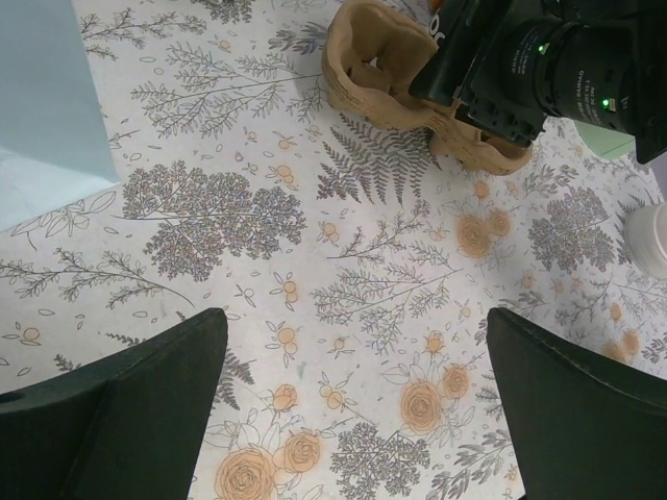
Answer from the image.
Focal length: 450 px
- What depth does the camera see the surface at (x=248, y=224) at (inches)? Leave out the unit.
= 13.7
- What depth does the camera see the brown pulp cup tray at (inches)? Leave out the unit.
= 16.3
